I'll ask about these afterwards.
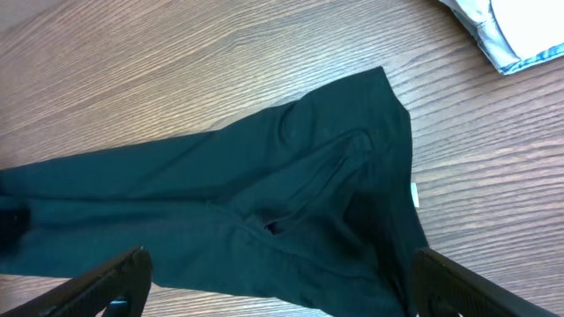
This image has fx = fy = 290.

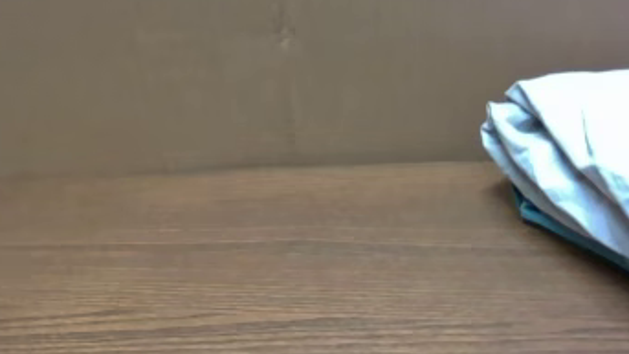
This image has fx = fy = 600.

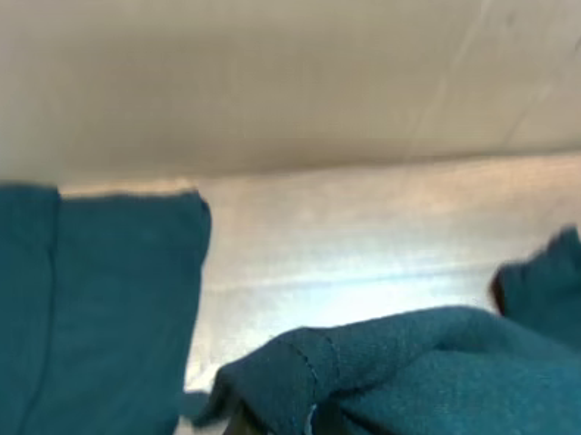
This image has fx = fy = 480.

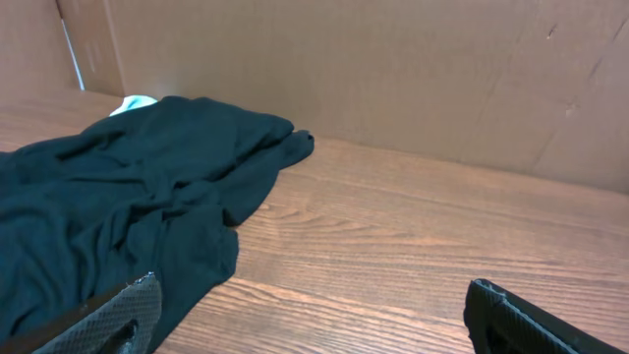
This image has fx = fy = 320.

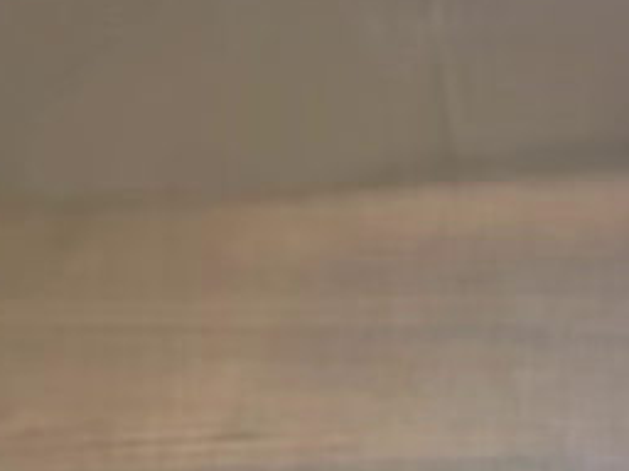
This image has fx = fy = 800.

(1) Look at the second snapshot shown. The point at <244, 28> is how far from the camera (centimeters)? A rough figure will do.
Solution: About 58 centimetres.
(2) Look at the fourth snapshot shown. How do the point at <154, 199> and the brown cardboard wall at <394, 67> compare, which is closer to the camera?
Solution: The point at <154, 199>.
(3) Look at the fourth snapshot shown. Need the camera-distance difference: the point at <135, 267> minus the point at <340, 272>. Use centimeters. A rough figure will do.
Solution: About -7 centimetres.
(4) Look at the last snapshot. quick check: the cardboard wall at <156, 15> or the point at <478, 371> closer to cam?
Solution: The point at <478, 371>.
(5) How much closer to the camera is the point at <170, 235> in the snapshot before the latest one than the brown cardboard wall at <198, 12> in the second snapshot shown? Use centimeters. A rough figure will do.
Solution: 28 centimetres.
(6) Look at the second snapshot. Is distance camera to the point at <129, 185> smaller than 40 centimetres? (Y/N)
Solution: N.
